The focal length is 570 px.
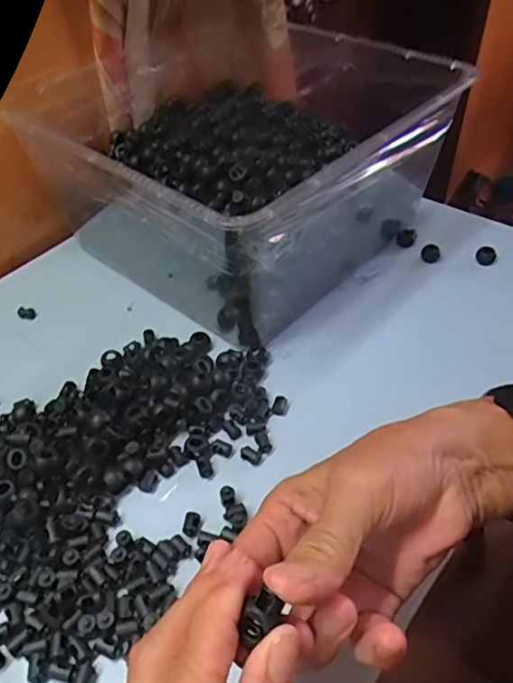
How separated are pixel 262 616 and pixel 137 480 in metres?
0.196

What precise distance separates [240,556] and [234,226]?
0.200 meters

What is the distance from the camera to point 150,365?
44.7 cm

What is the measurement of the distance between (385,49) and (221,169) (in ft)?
0.664

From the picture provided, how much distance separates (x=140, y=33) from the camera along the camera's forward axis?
58.4 centimetres

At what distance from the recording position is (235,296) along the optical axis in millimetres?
458

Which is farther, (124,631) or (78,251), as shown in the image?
(78,251)

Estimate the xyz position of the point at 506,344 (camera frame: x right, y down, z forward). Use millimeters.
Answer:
(230, 3, 529)

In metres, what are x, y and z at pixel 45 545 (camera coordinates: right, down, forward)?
(-0.125, 0.121, 0.338)

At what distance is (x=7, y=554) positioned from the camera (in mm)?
342

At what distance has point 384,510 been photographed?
233mm

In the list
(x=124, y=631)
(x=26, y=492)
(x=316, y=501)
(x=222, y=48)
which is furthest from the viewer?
(x=222, y=48)

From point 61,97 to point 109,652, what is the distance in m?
0.477

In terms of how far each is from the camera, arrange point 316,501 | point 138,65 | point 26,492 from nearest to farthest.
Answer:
point 316,501, point 26,492, point 138,65

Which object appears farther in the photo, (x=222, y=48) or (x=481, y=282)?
(x=222, y=48)

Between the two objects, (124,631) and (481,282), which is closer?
(124,631)

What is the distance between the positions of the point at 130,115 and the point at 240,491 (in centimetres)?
43.6

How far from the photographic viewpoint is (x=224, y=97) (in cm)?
65.1

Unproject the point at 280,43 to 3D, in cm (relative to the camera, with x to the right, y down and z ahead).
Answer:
(2.6, -33.5, 64.8)

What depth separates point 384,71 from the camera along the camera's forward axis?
1.863 ft

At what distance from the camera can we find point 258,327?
462 millimetres

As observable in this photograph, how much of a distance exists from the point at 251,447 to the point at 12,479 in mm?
160

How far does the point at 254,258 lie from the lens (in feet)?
1.259
